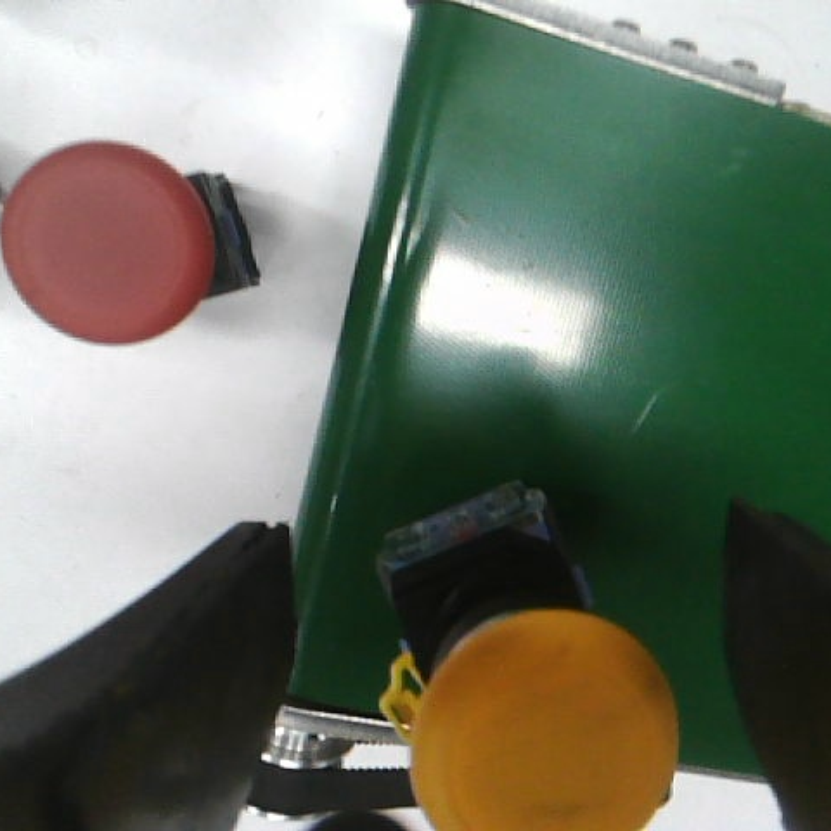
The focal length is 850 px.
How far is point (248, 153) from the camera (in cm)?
23.6
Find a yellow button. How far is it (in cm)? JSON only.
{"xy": [546, 731], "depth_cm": 10.6}
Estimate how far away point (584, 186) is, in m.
0.182
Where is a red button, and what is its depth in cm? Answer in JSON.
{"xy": [108, 234], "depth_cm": 16.5}
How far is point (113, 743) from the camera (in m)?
0.071
